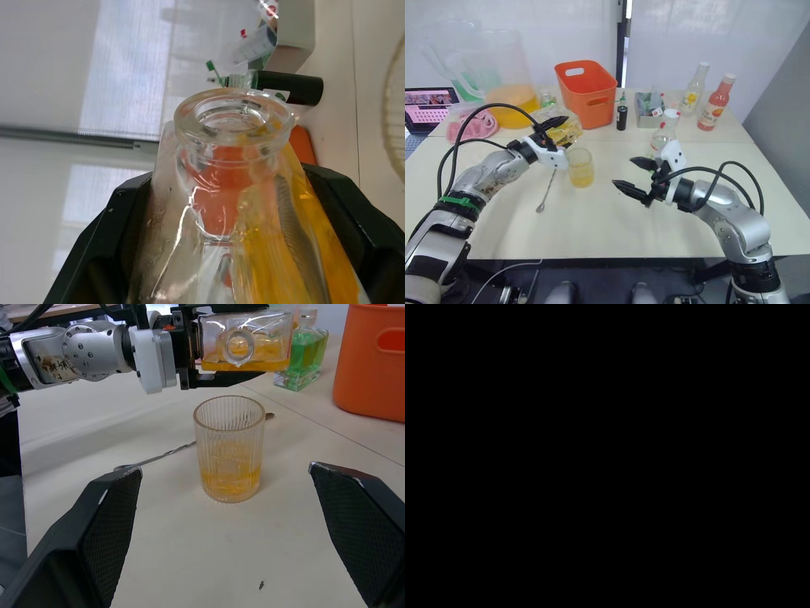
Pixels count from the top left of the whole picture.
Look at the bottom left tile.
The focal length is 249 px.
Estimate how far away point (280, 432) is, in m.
0.358
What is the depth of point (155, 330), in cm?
20.7
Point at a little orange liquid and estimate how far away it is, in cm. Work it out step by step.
Pixel: (230, 478)
Opposite edges: (200, 472), (259, 472)
Span in the image = 259 - 200 = 59 px
Physical span ≈ 6.1 cm
Distance from the camera = focal length · physical span / span in the image = 249 · 6.1 / 59 = 25.7 cm
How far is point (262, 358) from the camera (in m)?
0.210
